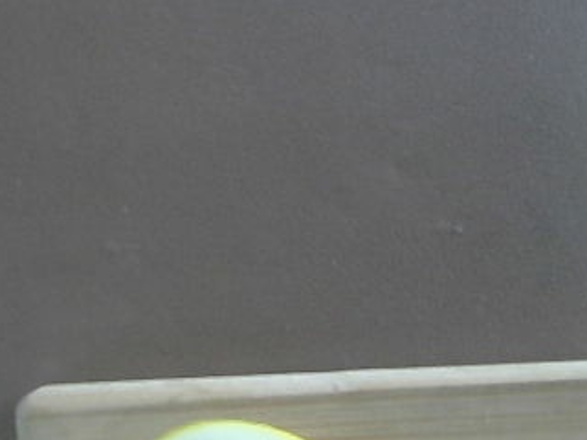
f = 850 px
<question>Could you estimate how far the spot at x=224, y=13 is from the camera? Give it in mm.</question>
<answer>About 194 mm</answer>
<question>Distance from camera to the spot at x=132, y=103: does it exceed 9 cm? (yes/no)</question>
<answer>Yes</answer>
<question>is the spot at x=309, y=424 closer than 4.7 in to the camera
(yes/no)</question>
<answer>No</answer>
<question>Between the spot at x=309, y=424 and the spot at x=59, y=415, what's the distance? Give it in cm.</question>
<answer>About 5 cm</answer>
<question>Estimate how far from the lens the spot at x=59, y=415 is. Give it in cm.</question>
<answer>About 17 cm</answer>
